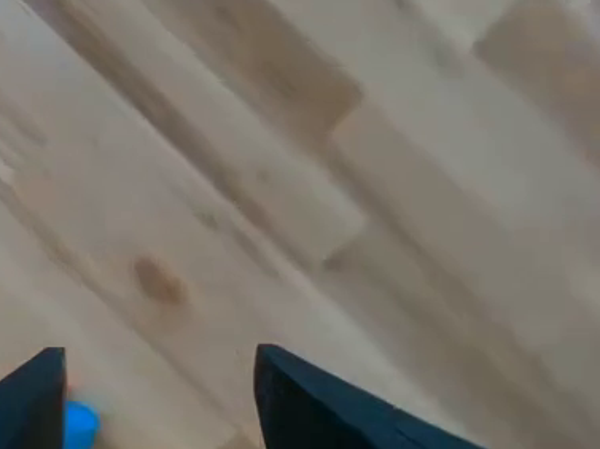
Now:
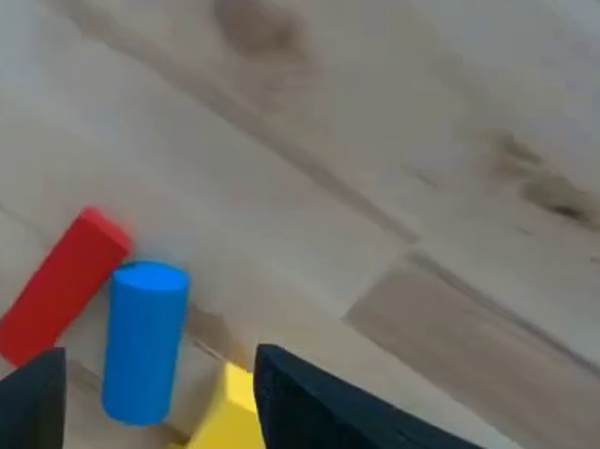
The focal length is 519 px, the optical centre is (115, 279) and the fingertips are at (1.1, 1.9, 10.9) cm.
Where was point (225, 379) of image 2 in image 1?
out of view
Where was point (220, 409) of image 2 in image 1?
out of view
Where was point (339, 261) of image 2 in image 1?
[195, 431]
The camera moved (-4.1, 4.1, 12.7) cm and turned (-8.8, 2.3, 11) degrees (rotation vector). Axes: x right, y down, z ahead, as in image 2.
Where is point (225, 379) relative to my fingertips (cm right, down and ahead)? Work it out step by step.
Same point in image 1: out of view, so can't triangulate
Depth ≈ 21.8 cm
Right of the camera = (x − centre x) × depth / focal length = (225 − 115) × 21.8 / 519 = 4.6 cm
Down from the camera = (y − centre y) × depth / focal length = (379 − 279) × 21.8 / 519 = 4.2 cm
Offset = (right, down, depth) − fingertips = (4.6, 4.2, 21.8) − (1.1, 1.9, 10.9) = (3.5, 2.3, 10.9) cm
Is that point where the fingertips would close? no
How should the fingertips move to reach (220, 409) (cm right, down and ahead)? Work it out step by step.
Same point in image 1: out of view, so can't triangulate
Depth ≈ 20.4 cm
Right of the camera = (x − centre x) × depth / focal length = (220 − 115) × 20.4 / 519 = 4.1 cm
Down from the camera = (y − centre y) × depth / focal length = (409 − 279) × 20.4 / 519 = 5.1 cm
Offset = (right, down, depth) − fingertips = (4.1, 5.1, 20.4) − (1.1, 1.9, 10.9) = (3.0, 3.2, 9.5) cm
Is that point where the fingertips would close? no
